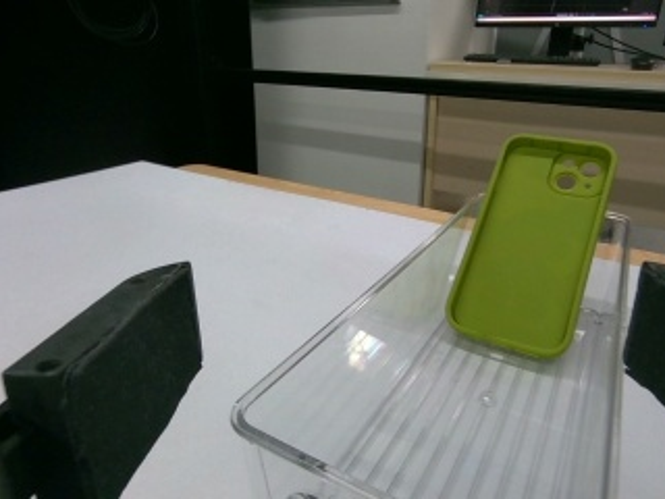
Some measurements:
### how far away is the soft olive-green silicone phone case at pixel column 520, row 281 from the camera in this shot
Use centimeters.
The soft olive-green silicone phone case at pixel column 520, row 281 is at a depth of 28.4 cm.

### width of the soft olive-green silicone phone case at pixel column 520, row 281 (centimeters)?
To fit around the soft olive-green silicone phone case at pixel column 520, row 281, the fingers should spread 7.3 cm.

